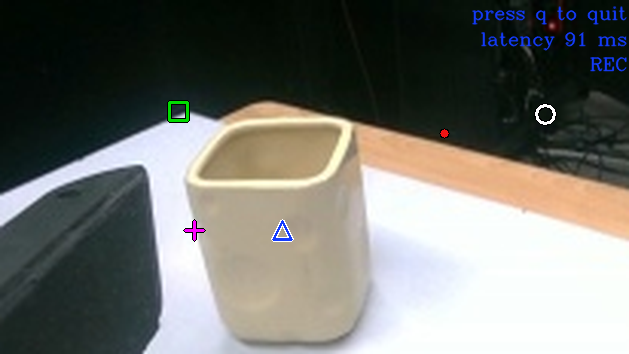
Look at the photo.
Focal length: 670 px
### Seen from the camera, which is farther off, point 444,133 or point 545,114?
Point 545,114

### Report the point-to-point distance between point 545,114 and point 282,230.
184.0 cm

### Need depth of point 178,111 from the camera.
152.1 cm

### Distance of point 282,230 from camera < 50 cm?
Yes

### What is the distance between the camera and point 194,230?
51.5 cm

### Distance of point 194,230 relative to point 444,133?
126.5 cm

